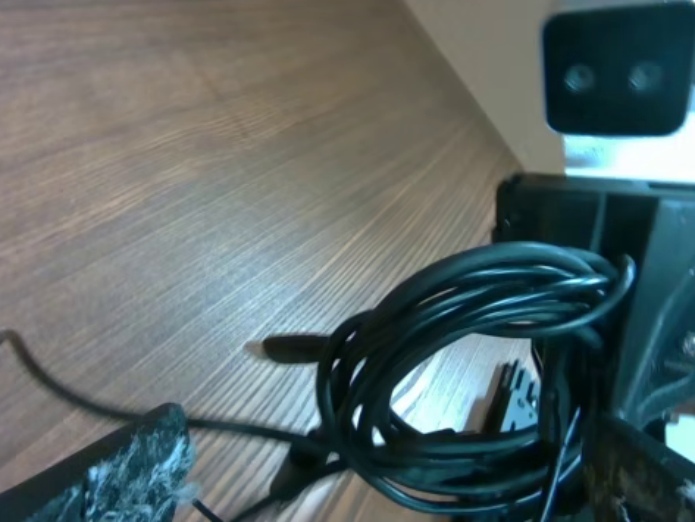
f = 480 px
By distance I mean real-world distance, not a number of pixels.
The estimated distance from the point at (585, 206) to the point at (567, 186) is 1.2 centimetres.
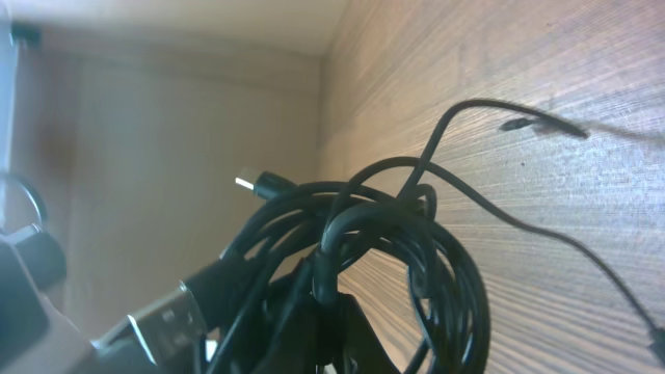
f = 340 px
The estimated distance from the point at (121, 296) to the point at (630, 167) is 98.0 centimetres.
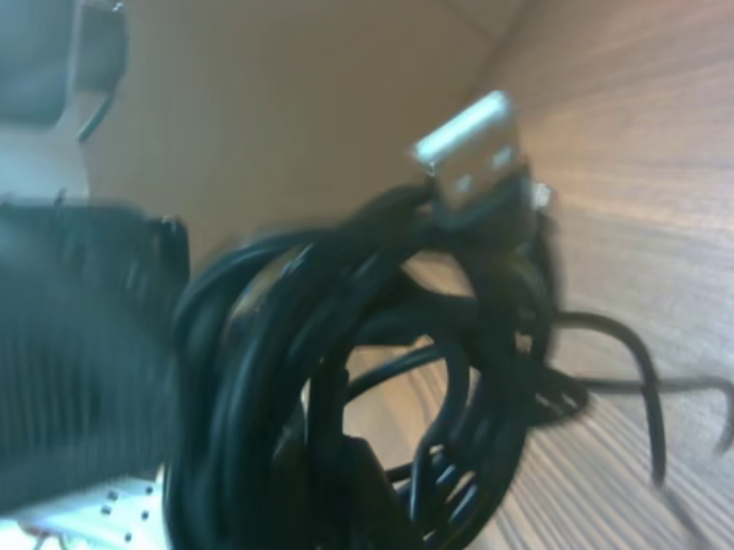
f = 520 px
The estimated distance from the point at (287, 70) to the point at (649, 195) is 62.3 centimetres.
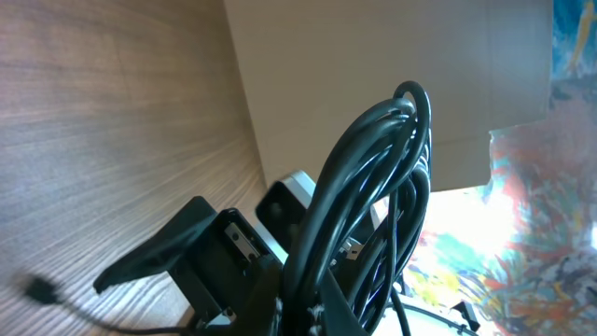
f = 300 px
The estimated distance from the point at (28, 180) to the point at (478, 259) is 280.2 centimetres.
